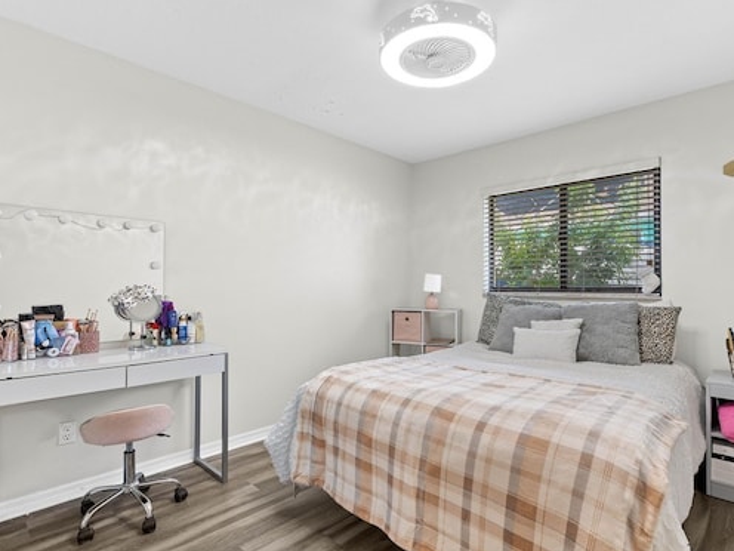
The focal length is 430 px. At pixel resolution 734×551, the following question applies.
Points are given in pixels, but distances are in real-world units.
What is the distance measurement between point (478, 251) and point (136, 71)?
3.01 meters

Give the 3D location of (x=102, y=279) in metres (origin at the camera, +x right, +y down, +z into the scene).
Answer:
(-1.56, 0.03, 2.57)

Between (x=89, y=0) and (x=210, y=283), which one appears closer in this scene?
(x=89, y=0)

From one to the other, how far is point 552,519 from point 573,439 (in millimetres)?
262

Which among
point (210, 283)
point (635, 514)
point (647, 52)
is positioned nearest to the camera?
point (635, 514)

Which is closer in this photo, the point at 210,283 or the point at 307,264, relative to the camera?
the point at 210,283

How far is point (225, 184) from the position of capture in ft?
10.3

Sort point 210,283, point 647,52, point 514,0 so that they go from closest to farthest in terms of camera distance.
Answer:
point 514,0, point 647,52, point 210,283

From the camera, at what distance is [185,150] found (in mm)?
2936

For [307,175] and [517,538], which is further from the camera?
[307,175]

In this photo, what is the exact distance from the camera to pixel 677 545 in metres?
1.20

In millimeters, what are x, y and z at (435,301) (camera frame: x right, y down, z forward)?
(679, 258, 4167)

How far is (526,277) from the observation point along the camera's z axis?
376 centimetres

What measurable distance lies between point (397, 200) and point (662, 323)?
8.69ft

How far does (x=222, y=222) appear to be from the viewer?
3.10 meters

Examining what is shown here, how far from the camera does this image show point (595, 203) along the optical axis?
11.1 ft

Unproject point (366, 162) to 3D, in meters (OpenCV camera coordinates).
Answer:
(0.00, -1.09, 4.19)

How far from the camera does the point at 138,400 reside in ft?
8.86

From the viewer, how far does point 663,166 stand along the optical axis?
9.90ft

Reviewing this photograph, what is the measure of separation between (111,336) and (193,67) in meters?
1.74

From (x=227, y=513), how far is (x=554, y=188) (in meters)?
3.36

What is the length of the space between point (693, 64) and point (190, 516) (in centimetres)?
385

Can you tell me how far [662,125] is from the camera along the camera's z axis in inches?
119
